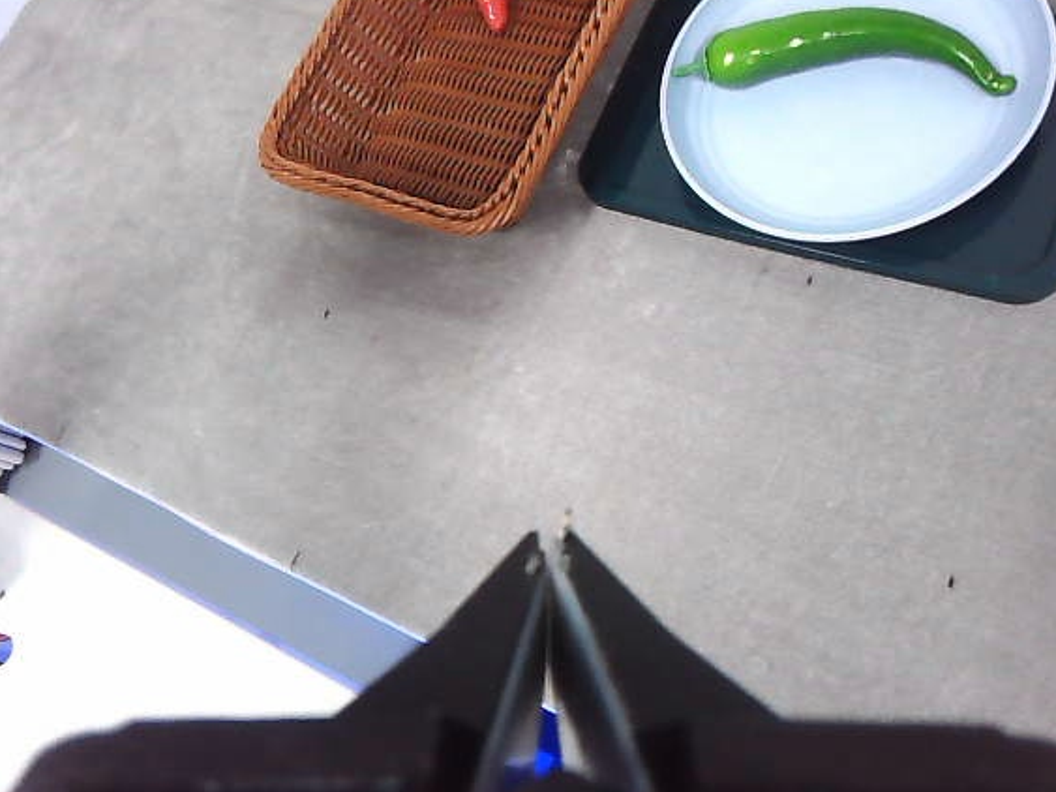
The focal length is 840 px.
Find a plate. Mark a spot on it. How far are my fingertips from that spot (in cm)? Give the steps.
Where the fingertips would meet: pixel (556, 592), depth ≈ 12.3 cm
Plate: pixel (858, 149), depth ≈ 46.2 cm
Ahead = object depth - fingertip depth = 46.2 - 12.3 = 33.9 cm
Right of the fingertips ≈ 16.7 cm
Down from the fingertips ≈ -16.0 cm
Total distance = sqrt(ahead^2 + right^2 + down^2) = sqrt(33.9^2 + 16.7^2 + (-16.0)^2) = 41.0 cm
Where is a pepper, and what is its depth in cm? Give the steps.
Pixel: (779, 45)
Opposite edges: (707, 43), (982, 53)
Span in pixels = sqrt((982 - 707)^2 + (53 - 43)^2) = 275 px
True span ≈ 14.3 cm
Depth = focal length * true span / span in pixels = 840 * 14.3 / 275 = 43.7 cm
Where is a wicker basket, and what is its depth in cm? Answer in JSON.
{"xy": [419, 115], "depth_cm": 56.7}
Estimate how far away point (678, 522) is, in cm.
43.0
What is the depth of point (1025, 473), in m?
0.387
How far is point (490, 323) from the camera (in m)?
0.506
